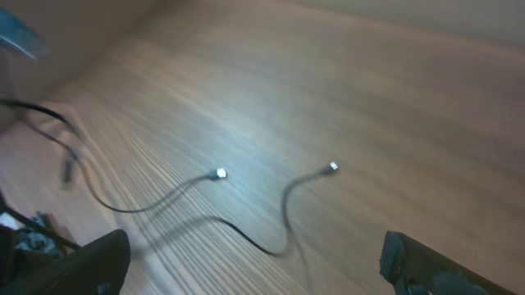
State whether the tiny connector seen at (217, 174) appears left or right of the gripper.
left

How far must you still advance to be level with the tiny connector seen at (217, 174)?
33.7 centimeters

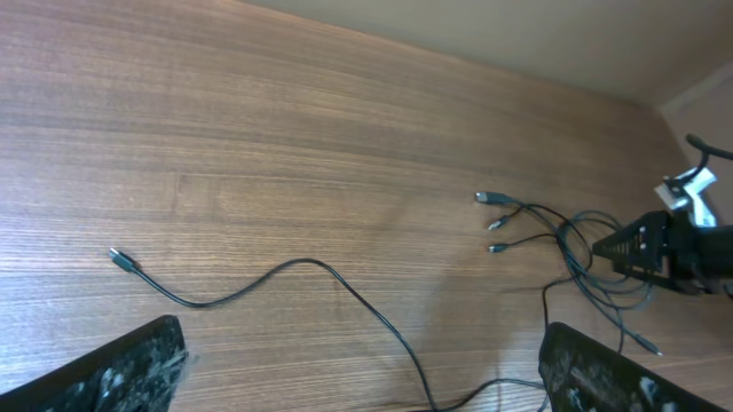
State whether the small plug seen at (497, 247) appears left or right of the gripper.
right

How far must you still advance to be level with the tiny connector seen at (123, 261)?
19.0 centimeters

